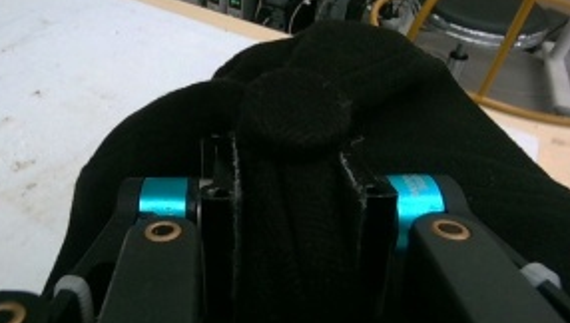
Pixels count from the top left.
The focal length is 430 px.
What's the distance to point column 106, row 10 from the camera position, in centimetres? 60.3 cm
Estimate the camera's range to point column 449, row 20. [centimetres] 105.1 cm
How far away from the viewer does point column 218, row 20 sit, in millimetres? 625 mm
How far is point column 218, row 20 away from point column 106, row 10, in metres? 0.167 m
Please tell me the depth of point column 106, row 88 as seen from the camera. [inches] 18.4 in
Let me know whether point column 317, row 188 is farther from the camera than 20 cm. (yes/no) No
